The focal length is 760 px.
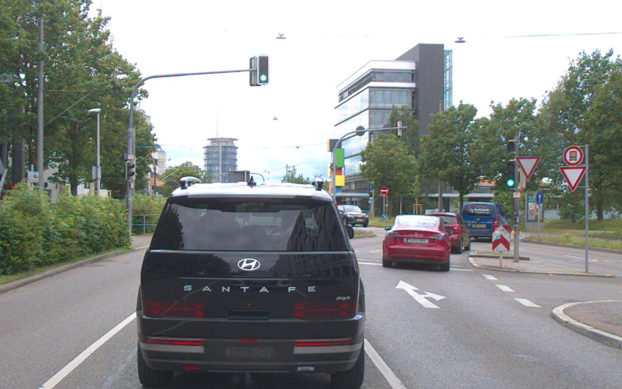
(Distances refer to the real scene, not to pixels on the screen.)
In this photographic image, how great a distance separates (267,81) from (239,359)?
21.6 metres

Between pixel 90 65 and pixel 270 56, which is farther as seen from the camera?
pixel 90 65

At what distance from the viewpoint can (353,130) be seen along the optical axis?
46.7 m

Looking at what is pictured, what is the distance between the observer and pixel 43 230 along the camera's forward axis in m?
17.2

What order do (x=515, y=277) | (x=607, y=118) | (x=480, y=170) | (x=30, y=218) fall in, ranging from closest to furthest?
(x=30, y=218) → (x=515, y=277) → (x=607, y=118) → (x=480, y=170)

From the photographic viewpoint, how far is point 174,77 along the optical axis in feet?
88.2

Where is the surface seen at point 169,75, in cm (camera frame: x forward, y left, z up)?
(2691, 508, 405)

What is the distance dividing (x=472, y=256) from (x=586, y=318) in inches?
640

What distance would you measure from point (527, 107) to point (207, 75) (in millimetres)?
38260

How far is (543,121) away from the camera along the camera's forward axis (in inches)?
2280

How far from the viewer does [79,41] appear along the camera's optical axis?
45991 millimetres

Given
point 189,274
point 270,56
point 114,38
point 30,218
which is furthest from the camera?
point 114,38

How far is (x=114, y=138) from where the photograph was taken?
56543 mm

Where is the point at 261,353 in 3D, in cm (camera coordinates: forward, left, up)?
(535, 35, -108)

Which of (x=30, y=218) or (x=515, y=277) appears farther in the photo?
(x=515, y=277)

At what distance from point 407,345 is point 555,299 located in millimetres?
6675

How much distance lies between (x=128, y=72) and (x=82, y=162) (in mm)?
9108

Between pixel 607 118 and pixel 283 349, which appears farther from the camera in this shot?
pixel 607 118

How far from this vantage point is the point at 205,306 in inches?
214

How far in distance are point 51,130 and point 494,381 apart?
39486 millimetres

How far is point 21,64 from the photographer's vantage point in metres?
45.2

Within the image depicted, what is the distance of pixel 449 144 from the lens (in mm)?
65147

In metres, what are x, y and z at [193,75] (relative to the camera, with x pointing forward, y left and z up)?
(26.86, 4.18, 4.02)
